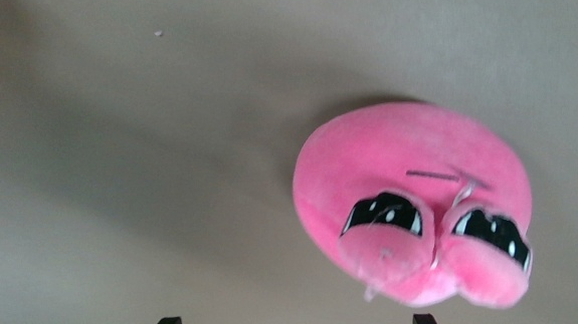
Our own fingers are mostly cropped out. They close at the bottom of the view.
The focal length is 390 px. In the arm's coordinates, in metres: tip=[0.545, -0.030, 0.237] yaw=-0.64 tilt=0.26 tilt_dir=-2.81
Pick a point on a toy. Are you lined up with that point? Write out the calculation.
Toy: at (412, 195)
Where the gripper would land: (331, 213)
Error right in the image ≈ 0.052 m
Error up in the image ≈ 0.024 m
Image right, in the arm's axes = (cos(yaw), sin(yaw)) = (cos(-0.64), sin(-0.64)) = (0.802, -0.597)
Image up, in the arm's axes = (-sin(yaw), cos(yaw)) = (0.597, 0.802)
Move = error right * image right + error up * image up = 0.052 * (0.802, -0.597) + 0.024 * (0.597, 0.802) = (0.056, -0.012) m
Target = tip + move = (0.545, -0.030) + (0.056, -0.012) = (0.601, -0.042) m
Length of the move = sqrt(0.056^2 + (-0.012)^2) = 0.057 m
Lined up (within 0.02 m)? 0.057 >= 0.02, so no
